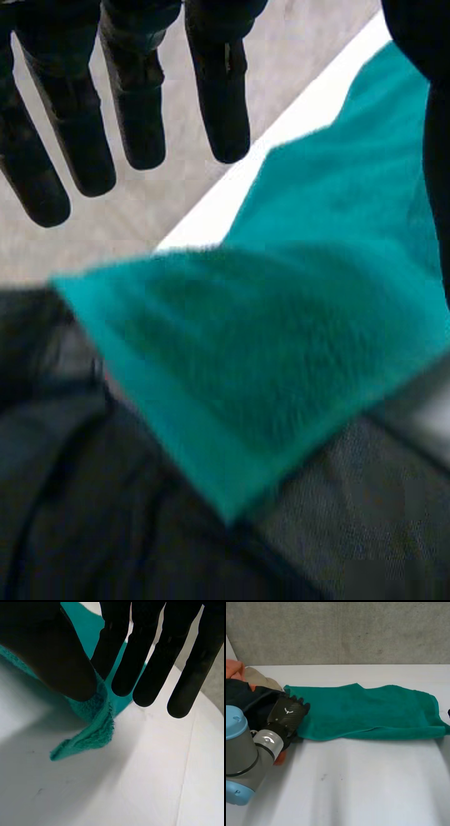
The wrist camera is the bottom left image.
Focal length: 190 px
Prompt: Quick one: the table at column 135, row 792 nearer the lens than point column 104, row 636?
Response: no

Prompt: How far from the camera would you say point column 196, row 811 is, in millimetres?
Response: 246 mm

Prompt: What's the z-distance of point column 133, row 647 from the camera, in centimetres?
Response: 13.1 cm

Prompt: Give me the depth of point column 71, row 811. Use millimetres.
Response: 158 mm

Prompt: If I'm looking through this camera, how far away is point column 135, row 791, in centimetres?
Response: 20.9 cm

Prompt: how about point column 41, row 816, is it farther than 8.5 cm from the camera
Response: yes

